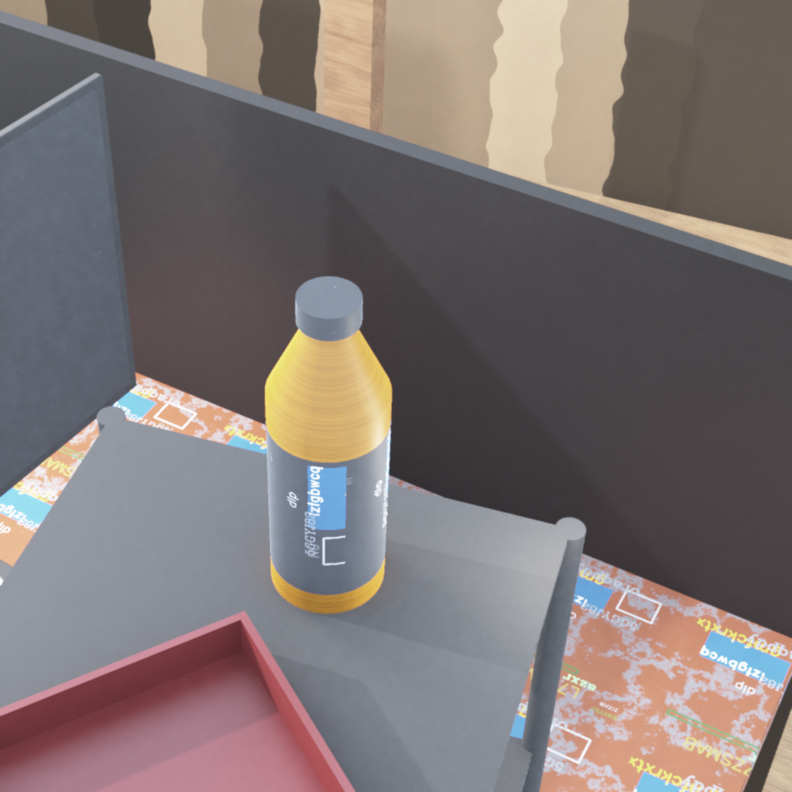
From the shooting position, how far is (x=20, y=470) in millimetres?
1497

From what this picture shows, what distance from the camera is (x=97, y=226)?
1442 millimetres

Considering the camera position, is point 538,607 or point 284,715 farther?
point 538,607

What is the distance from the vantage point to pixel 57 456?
67.27 inches

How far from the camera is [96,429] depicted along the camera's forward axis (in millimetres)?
1743

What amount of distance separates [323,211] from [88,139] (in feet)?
0.822

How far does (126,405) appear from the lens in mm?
1775

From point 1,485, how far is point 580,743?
24.27 inches

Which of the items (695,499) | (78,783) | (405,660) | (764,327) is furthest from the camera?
(695,499)

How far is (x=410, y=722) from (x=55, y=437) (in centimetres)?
87.9

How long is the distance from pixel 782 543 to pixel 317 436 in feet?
2.957

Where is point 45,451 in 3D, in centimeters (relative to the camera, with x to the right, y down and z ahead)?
(-35.3, 5.6, 152.1)

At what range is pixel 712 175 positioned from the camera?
3.468 meters

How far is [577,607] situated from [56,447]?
562 mm

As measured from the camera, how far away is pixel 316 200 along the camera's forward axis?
1.503m

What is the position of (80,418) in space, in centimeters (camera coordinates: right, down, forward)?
(-32.4, 2.3, 154.9)

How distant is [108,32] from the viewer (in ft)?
12.492

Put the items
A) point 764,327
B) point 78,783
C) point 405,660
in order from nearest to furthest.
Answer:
point 78,783 → point 405,660 → point 764,327

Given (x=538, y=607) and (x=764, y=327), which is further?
(x=764, y=327)

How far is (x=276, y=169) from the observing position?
150.2cm

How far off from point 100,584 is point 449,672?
187 millimetres

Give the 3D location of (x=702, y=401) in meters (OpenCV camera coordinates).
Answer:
(0.289, 0.005, 1.419)

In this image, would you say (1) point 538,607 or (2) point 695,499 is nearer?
(1) point 538,607
